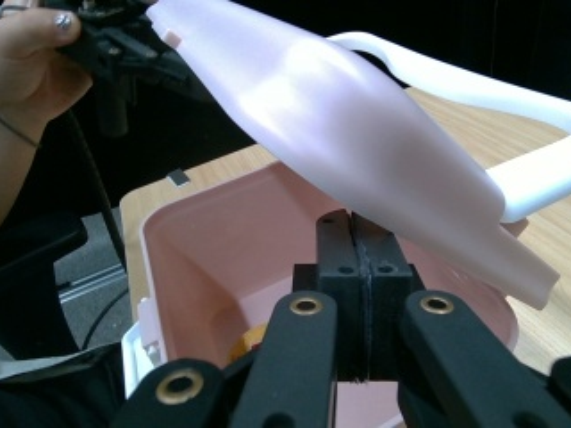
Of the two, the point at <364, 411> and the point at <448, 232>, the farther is the point at <364, 411>.
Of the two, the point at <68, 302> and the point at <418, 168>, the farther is the point at <68, 302>.
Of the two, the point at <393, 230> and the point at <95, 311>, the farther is the point at <95, 311>.
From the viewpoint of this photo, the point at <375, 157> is 8 cm away.
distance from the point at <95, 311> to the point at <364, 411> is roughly 126 cm
